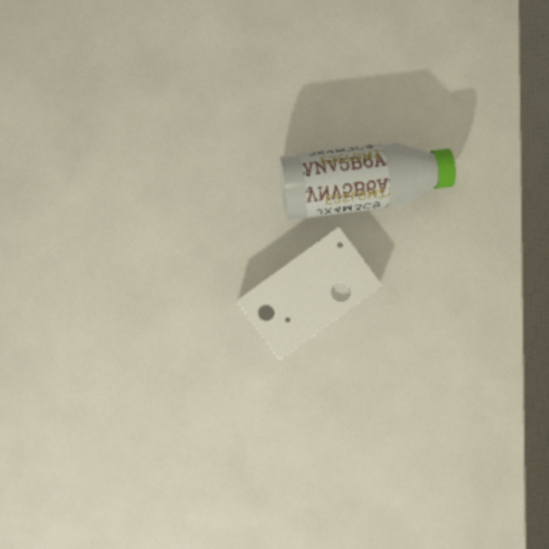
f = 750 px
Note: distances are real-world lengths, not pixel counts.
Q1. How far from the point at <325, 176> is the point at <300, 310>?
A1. 0.103 m.

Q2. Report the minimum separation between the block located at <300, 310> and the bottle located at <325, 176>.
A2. 0.010 m.

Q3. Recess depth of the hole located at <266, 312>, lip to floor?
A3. 0.018 m.

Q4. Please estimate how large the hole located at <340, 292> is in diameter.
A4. 0.015 m.

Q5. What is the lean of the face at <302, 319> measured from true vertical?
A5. 90°.

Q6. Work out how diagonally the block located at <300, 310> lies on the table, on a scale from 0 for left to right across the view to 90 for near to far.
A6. 36°.

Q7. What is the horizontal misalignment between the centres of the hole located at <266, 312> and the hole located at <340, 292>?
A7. 0.059 m.

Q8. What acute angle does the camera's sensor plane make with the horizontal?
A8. 6°.

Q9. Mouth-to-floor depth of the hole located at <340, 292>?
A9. 0.005 m.

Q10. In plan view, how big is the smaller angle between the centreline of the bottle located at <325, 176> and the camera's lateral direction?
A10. 7°.

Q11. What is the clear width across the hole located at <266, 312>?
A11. 0.013 m.

